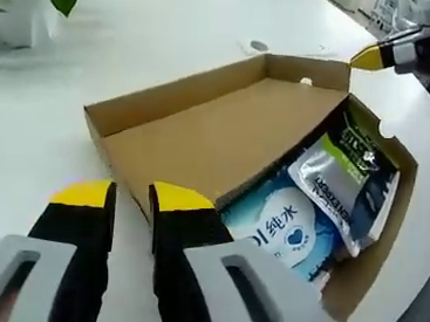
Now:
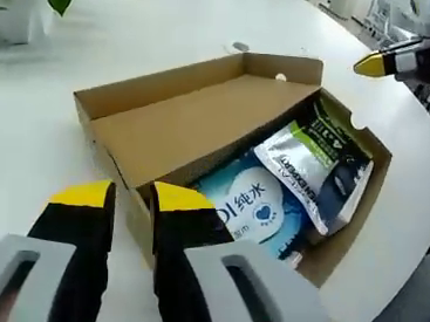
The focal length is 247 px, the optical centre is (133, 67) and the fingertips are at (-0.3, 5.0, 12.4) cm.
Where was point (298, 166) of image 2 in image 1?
[331, 184]
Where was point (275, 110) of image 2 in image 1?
[308, 123]
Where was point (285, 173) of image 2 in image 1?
[319, 194]
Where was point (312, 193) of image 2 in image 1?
[344, 213]
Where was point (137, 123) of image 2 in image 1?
[154, 137]
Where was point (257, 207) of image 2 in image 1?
[289, 232]
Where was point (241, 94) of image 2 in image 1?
[264, 101]
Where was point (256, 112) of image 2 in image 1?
[284, 125]
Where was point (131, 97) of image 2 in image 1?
[147, 109]
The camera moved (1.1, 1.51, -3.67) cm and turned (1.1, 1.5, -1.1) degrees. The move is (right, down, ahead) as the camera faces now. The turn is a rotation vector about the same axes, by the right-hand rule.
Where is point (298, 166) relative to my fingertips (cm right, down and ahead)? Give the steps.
Match in image 1: (331, 184)
Lens distortion: too large to triangulate
Depth by eye ≈ 19.0 cm
Right of the camera ≈ 16.3 cm
Down from the camera ≈ 9.8 cm
Offset = (right, down, depth) − fingertips = (16.3, 9.8, 19.0) − (-0.3, 5.0, 12.4) = (16.6, 4.8, 6.6) cm
Is that point where the fingertips would close? no
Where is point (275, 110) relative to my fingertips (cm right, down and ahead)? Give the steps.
Match in image 1: (308, 123)
Lens distortion: too large to triangulate
Depth by eye ≈ 23.9 cm
Right of the camera ≈ 15.9 cm
Down from the camera ≈ 4.8 cm
Offset = (right, down, depth) − fingertips = (15.9, 4.8, 23.9) − (-0.3, 5.0, 12.4) = (16.2, -0.2, 11.5) cm
Is that point where the fingertips would close? no
